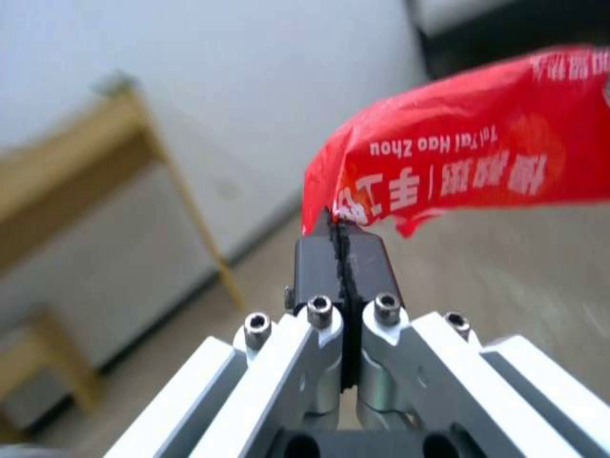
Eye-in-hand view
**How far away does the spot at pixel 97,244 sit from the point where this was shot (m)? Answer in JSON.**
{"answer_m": 1.41}

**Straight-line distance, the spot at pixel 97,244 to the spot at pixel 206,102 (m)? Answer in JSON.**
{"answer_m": 0.71}

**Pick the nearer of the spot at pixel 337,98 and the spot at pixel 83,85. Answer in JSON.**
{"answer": "spot at pixel 83,85"}

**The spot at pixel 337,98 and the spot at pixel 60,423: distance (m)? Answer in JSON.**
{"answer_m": 1.79}

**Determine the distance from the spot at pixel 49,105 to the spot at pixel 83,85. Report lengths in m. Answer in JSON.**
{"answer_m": 0.14}

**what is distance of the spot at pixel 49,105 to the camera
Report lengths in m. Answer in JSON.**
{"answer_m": 1.27}

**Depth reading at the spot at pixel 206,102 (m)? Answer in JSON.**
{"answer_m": 1.52}

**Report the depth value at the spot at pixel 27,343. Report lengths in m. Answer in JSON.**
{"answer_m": 1.21}

